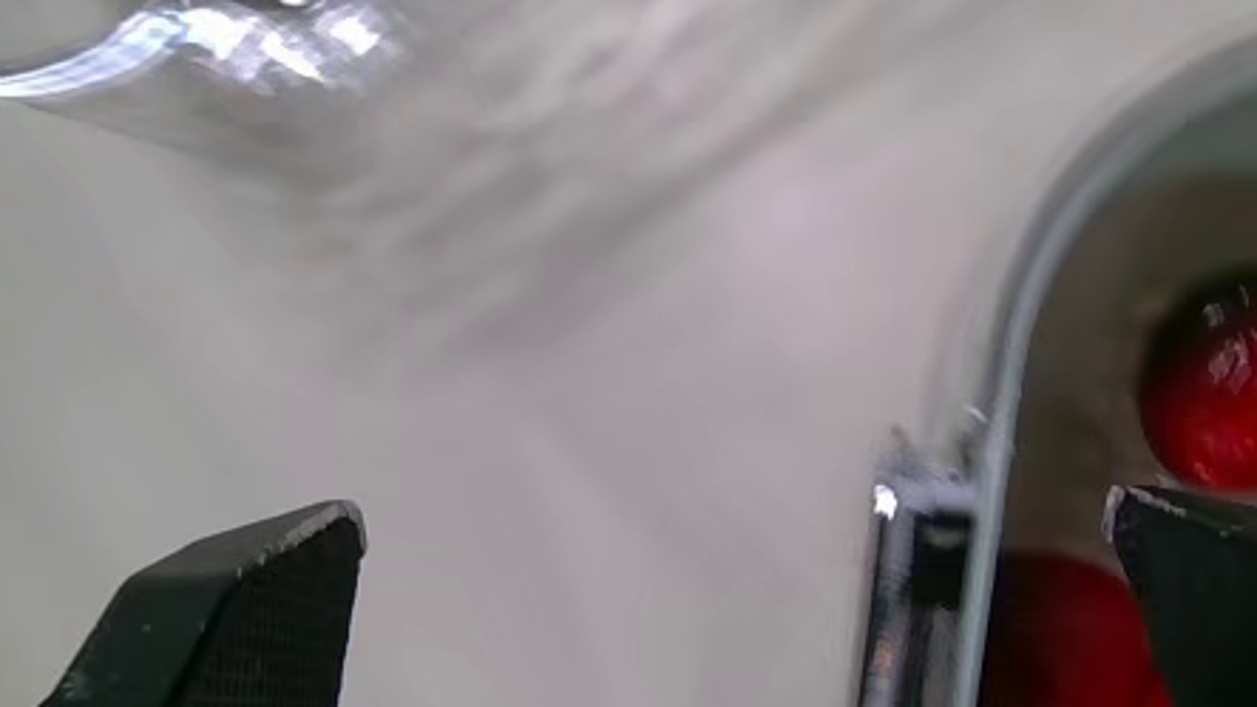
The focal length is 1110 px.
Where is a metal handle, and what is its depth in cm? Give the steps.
Pixel: (920, 498)
Edge pixels: (859, 648), (955, 659)
Size in the image = √((955 − 859)² + (659 − 648)²) = 97 px
Real size ≈ 1.1 cm
Distance = focal length × real size / size in the image = 1110 × 1.1 / 97 = 12.6 cm
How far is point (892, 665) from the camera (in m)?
0.126
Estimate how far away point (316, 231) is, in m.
0.208
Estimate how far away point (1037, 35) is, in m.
0.186
